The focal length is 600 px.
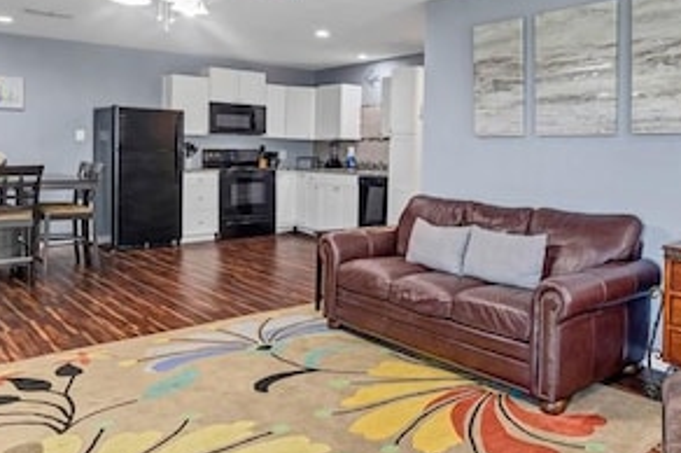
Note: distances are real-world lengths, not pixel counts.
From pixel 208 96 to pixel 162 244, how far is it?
6.49 ft

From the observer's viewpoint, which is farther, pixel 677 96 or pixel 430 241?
pixel 430 241

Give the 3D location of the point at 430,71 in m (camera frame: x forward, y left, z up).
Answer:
(4.83, -0.75, 1.28)

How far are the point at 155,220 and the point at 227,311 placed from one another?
3379mm

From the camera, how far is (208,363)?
12.4 feet

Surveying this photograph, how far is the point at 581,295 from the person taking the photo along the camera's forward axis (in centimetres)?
268

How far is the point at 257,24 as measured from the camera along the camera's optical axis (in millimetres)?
6215

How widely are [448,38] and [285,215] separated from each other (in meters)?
4.80

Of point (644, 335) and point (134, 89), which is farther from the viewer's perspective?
point (134, 89)

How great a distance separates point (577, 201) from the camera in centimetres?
366

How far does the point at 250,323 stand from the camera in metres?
4.55

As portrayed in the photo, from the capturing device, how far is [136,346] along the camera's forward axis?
4.18m

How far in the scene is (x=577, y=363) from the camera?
2.78 metres

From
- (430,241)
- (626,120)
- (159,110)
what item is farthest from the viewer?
(159,110)

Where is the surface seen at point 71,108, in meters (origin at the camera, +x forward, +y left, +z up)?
(8.18, 3.07, 1.48)

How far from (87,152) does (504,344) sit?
681 centimetres

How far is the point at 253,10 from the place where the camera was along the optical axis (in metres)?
5.59

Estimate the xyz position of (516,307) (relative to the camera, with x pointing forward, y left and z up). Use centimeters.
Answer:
(289, -87, -39)

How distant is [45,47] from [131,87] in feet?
3.19

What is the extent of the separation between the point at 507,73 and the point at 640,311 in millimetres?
1870

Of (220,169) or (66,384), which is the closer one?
(66,384)

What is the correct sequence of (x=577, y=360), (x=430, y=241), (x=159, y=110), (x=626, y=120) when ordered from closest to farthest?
1. (x=577, y=360)
2. (x=626, y=120)
3. (x=430, y=241)
4. (x=159, y=110)

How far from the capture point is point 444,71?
4679 mm
